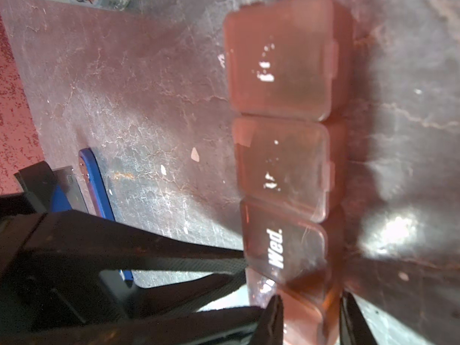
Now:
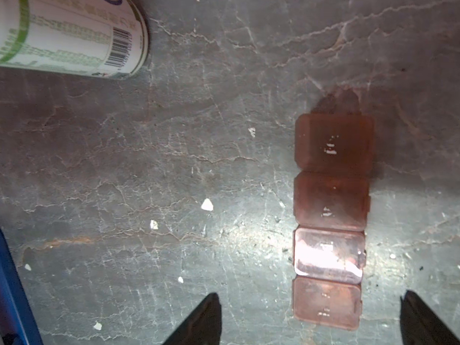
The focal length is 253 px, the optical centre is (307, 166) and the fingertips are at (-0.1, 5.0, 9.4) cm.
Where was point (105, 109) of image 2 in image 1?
[121, 47]
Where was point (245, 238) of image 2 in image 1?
[227, 199]
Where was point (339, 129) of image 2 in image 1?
[274, 33]
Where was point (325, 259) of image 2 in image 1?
[275, 253]
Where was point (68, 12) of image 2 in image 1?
out of view
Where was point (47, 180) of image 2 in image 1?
[106, 119]
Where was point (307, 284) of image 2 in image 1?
[259, 282]
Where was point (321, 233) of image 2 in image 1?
[267, 213]
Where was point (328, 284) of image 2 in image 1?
[281, 289]
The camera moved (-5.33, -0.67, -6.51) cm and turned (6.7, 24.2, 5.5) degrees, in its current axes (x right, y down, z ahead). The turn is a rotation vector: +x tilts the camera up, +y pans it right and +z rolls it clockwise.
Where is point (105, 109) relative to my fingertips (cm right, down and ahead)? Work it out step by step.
Same point in image 1: (121, 47)
Lens distortion: small
Corrected for the turn = (121, 47) rotated by (-6.7, -24.2, -5.5) degrees = (-134, 56)
Disparity in x = -134 - 105 = -239 px
Pixels from centre = -134 - 307 = -441 px
Depth = (focal length * move right - pixels from centre * move ahead) / disparity = (253 * (-5.33) - (-441) * (-6.51)) / (-239) = (-1348.49 - 2870.91) / (-239) = -4219.4 / (-239) = 17.7 cm
Right of the camera ≈ -14.2 cm
Down from the camera ≈ -3.7 cm
From the fingertips = (right, down, depth) - fingertips = (-14.2, -3.7, 17.7) - (-0.1, 5.0, 9.4) = (-14.1, -8.7, 8.3) cm
If I closed now, would that point be between the fingertips? no
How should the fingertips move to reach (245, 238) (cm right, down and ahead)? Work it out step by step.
Same point in image 1: (227, 199)
Lens distortion: small
Corrected for the turn = (227, 199) rotated by (-6.7, -24.2, -5.5) degrees = (83, 260)
Disparity in x = 83 - 245 = -162 px
Pixels from centre = 83 - 307 = -224 px
Depth = (focal length * move right - pixels from centre * move ahead) / disparity = (253 * (-5.33) - (-224) * (-6.51)) / (-162) = (-1348.49 - 1458.24) / (-162) = -2806.73 / (-162) = 17.3 cm
Right of the camera ≈ -4.3 cm
Down from the camera ≈ 4.6 cm
From the fingertips = (right, down, depth) - fingertips = (-4.3, 4.6, 17.3) - (-0.1, 5.0, 9.4) = (-4.2, -0.4, 7.9) cm
If I closed now, would that point be between the fingertips? no
